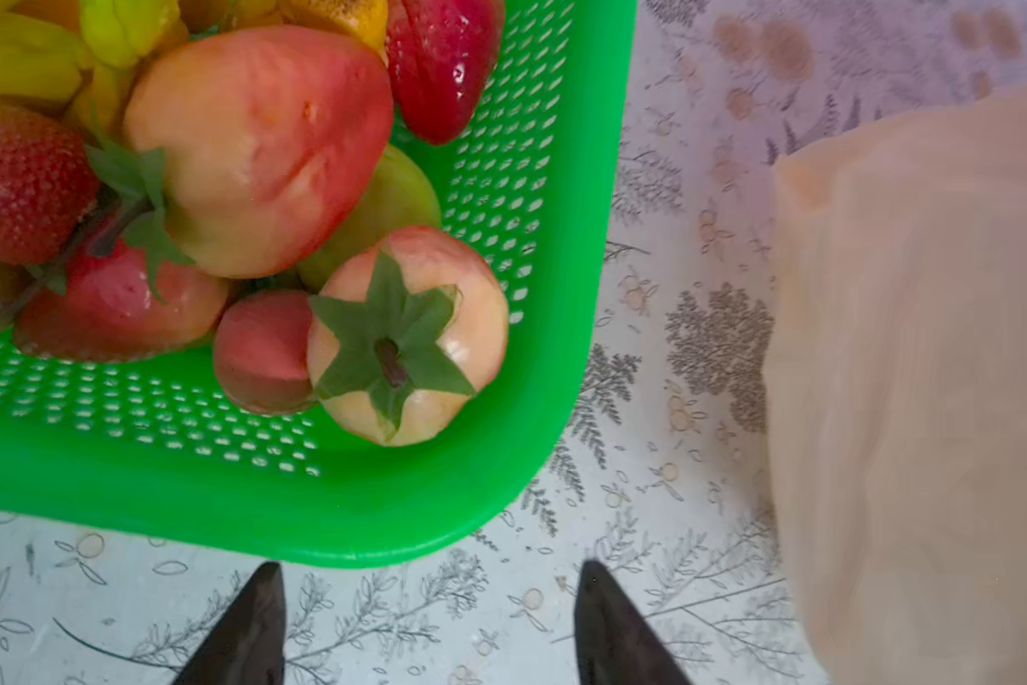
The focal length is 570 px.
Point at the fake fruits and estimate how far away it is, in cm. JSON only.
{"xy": [259, 153], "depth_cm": 13.4}
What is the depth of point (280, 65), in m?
0.14
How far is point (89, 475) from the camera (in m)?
0.13
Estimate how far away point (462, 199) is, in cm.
23.9
